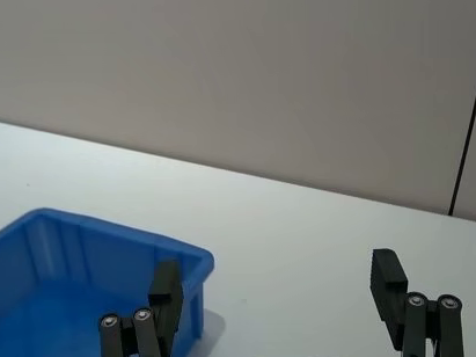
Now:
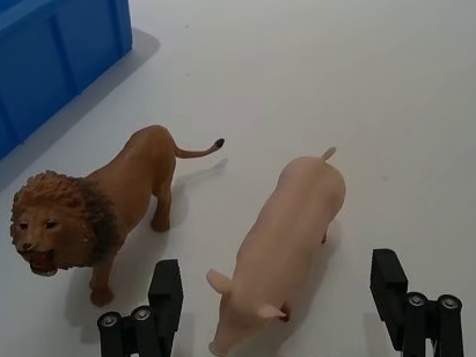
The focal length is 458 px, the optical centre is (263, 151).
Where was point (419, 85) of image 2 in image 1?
hidden
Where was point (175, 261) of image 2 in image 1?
out of view
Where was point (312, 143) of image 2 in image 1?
out of view
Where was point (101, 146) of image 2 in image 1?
out of view
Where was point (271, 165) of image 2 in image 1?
out of view
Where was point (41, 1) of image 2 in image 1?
hidden
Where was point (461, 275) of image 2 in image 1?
out of view
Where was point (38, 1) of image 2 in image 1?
hidden
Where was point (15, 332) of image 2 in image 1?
out of view
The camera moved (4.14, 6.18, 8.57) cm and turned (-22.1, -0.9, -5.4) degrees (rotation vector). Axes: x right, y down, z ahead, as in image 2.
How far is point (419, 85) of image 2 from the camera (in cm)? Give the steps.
Same point in image 1: hidden, so can't triangulate
Depth ≈ 31.7 cm
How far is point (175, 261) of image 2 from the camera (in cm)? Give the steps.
Same point in image 1: out of view, so can't triangulate
Depth ≈ 17.5 cm
